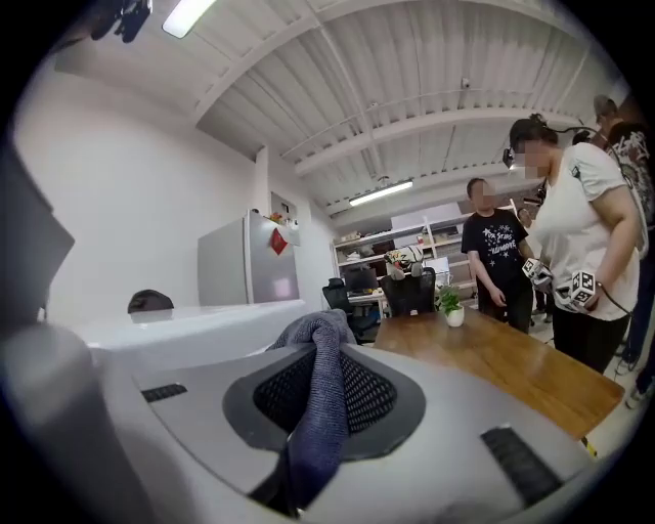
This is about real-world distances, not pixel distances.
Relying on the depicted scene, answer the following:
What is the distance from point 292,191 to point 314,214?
3.492ft

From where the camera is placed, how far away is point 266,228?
91.8 cm

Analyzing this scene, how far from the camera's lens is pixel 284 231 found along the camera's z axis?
110.3 cm

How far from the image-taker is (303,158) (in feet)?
6.738

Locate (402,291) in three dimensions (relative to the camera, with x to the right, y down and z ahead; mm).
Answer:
(692, 268, 1337)

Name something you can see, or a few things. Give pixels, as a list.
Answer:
- cloth [320, 394]
- microwave [195, 328]

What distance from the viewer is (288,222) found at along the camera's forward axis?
1.792m

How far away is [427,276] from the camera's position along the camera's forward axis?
1238mm

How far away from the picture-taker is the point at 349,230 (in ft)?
14.065

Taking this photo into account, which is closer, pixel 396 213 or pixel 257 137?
pixel 257 137

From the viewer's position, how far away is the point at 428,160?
7.434ft

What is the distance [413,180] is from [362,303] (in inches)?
110.82

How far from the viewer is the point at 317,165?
202.7cm

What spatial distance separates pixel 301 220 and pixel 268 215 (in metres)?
0.640

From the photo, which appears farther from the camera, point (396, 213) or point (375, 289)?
point (396, 213)

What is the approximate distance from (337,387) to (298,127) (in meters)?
2.272

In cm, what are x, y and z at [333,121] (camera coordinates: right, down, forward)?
(6.2, -171.3, 148.9)

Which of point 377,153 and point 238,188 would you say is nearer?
point 238,188
